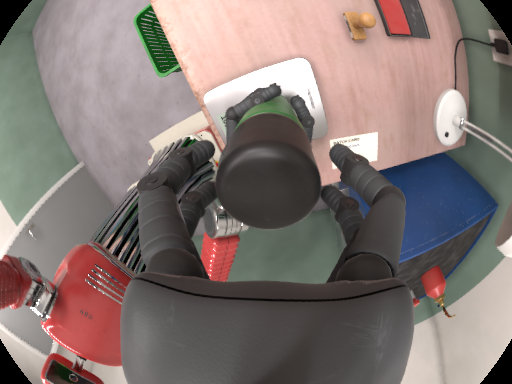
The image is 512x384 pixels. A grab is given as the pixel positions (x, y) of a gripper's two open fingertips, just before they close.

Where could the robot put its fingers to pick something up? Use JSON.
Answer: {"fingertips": [[353, 10], [370, 34]]}

